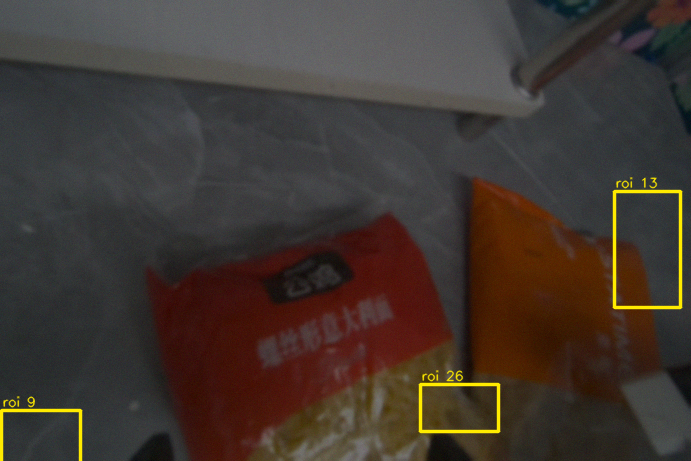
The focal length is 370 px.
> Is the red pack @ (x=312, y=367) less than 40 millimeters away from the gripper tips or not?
No
